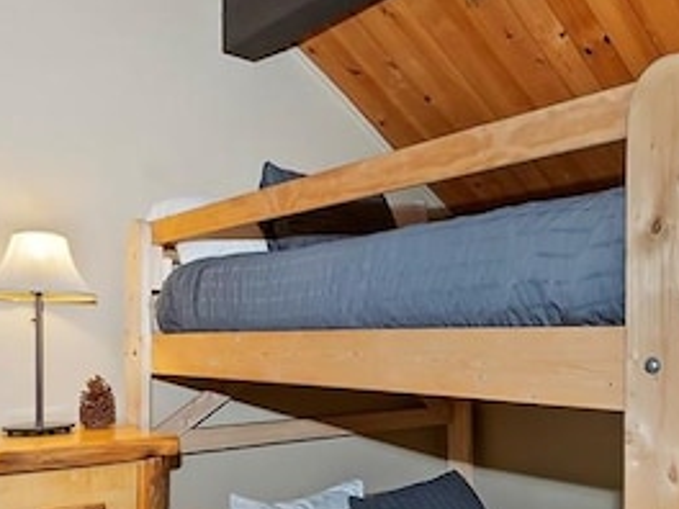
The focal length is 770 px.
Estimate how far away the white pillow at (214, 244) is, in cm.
242.2
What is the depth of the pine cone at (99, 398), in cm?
230.1
